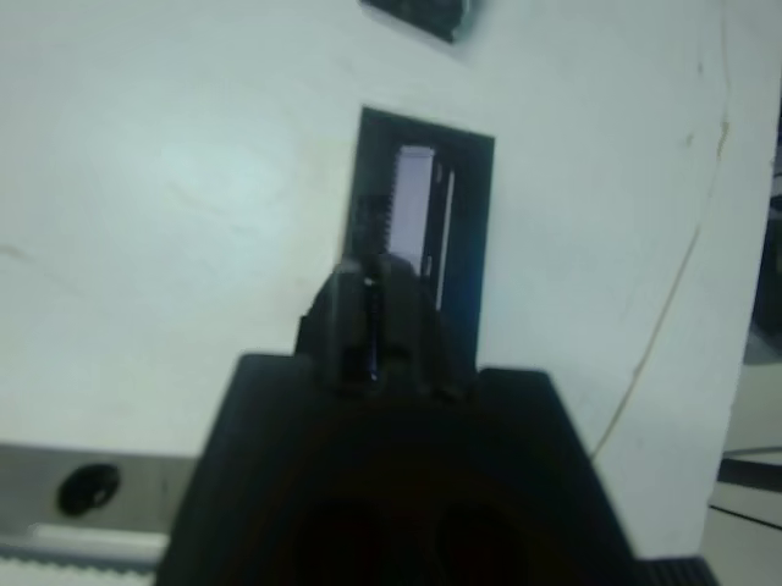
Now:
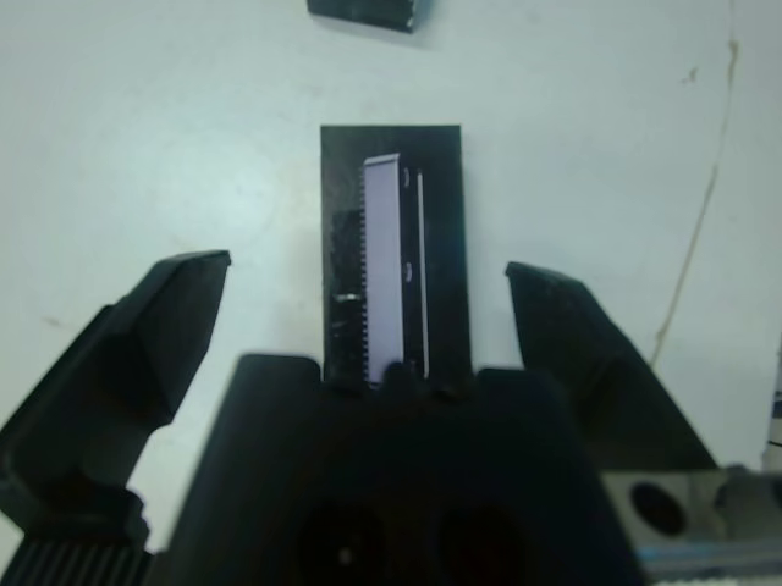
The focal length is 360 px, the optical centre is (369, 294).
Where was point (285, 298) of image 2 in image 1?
[289, 273]
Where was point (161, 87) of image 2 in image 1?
[194, 32]
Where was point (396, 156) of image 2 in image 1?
[432, 151]
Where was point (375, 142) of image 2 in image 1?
[414, 133]
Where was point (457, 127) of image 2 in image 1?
[492, 139]
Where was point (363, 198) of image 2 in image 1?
[394, 184]
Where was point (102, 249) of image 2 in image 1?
[93, 185]
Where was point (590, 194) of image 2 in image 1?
[591, 228]
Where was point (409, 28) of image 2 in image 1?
[452, 38]
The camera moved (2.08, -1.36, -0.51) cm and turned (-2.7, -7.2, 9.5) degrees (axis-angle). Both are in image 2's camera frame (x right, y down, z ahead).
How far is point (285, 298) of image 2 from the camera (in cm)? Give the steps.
In image 1: (289, 273)
Lens distortion: small
Without the rotation = (289, 273) rotated by (2.7, 7.2, -9.5) degrees = (331, 266)
Shift in x = 331 - 285 = 46 px
Pixels from centre = 331 - 369 = -38 px
Depth = (focal length * move right - pixels from centre * move ahead) / shift = (360 * 2.08 - (-38) * (-0.51)) / 46 = (748.8 - 19.38) / 46 = 729.42 / 46 = 15.9 cm
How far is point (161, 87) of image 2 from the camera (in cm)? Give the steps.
In image 1: (194, 32)
Lens distortion: small
Without the rotation = (194, 32) rotated by (2.7, 7.2, -9.5) degrees = (202, 50)
Shift in x = 202 - 161 = 41 px
Pixels from centre = 202 - 369 = -167 px
Depth = (focal length * move right - pixels from centre * move ahead) / shift = (360 * 2.08 - (-167) * (-0.51)) / 41 = (748.8 - 85.17) / 41 = 663.63 / 41 = 16.2 cm
